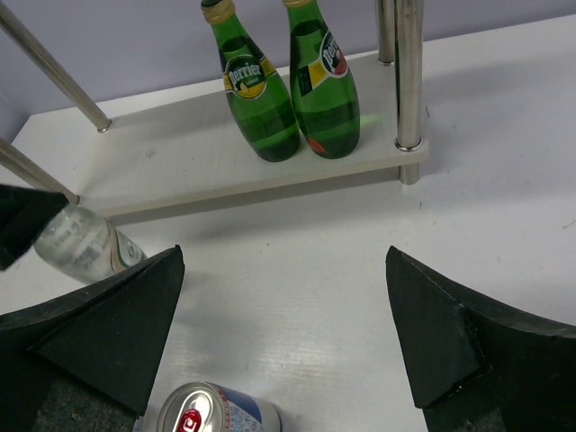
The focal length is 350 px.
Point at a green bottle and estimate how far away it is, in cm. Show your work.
Location: (256, 94)
Edge pixels: (225, 85), (275, 70)
Apparent span = sqrt((275 - 225)^2 + (85 - 70)^2) = 52 px
True span ≈ 5.3 cm
Distance from the camera = focal length * true span / apparent span = 350 * 5.3 / 52 = 35.7 cm
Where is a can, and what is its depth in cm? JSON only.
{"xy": [201, 407], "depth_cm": 23.7}
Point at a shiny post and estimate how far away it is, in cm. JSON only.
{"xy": [24, 44], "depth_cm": 45.4}
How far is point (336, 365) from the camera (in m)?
0.353
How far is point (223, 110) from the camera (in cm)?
52.0
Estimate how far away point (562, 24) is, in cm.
52.0
